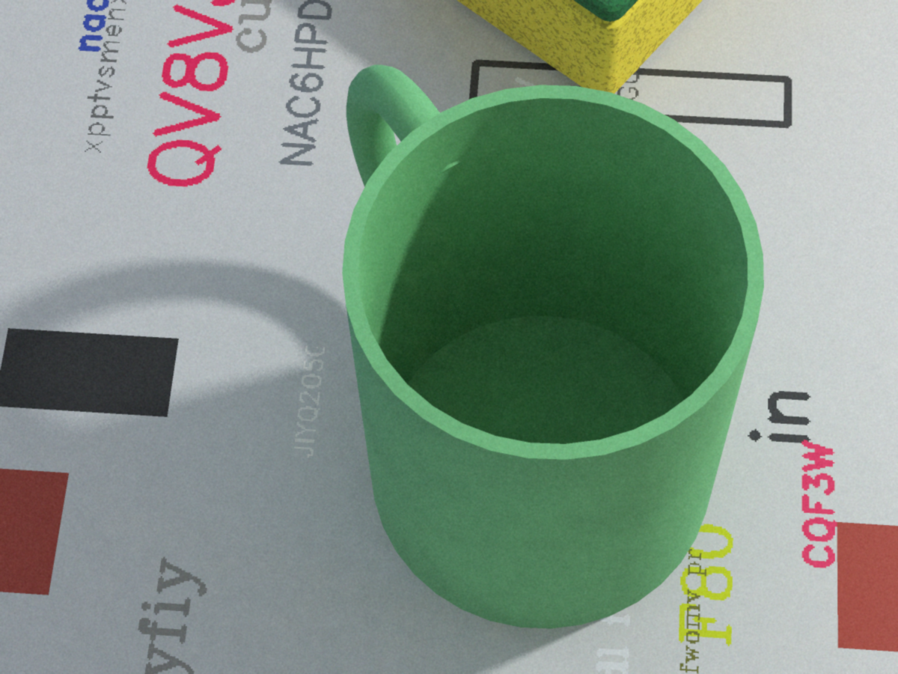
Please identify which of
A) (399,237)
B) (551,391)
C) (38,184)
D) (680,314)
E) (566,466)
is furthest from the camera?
(38,184)

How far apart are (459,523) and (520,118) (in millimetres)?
82

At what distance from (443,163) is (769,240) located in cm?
12.0

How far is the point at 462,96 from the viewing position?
0.515 m

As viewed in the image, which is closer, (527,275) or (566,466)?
(566,466)

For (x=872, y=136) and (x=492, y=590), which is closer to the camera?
(x=492, y=590)

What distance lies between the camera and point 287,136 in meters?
0.511

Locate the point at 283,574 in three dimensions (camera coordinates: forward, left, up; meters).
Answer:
(0.461, 0.038, -0.054)

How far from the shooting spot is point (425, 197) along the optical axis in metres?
0.412

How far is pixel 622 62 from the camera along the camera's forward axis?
502 mm

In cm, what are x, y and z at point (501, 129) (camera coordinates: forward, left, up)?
(40.4, -1.0, 4.1)

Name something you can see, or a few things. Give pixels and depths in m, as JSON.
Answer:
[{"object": "mug", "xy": [543, 335], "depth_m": 0.481}]

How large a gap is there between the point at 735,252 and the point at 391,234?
0.069 meters

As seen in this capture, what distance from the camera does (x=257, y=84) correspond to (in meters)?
0.517

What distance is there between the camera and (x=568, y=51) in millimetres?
504

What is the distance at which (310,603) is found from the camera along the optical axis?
458 millimetres

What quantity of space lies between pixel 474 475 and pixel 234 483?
10.7 cm

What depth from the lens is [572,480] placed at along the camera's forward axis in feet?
1.224
